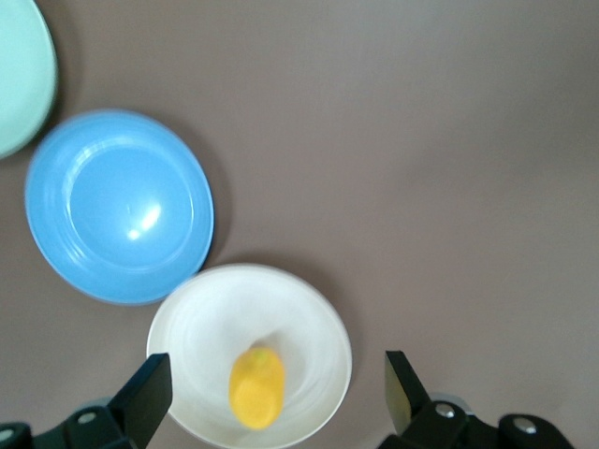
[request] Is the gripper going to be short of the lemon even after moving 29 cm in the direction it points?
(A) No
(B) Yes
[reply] A
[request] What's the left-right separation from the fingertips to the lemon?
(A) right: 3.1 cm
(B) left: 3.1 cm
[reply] B
